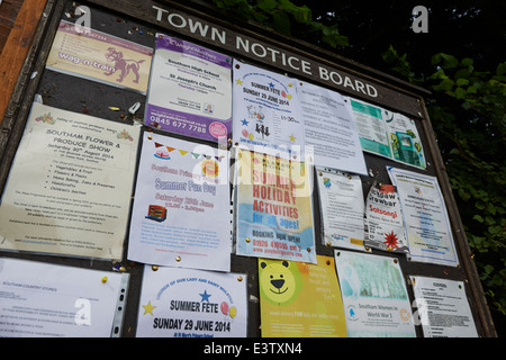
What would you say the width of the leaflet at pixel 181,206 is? I'd put it at 0.200 meters.
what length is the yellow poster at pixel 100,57 It measures roughly 0.216 meters.
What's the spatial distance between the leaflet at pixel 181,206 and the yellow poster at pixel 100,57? Straight line: 0.369 meters.
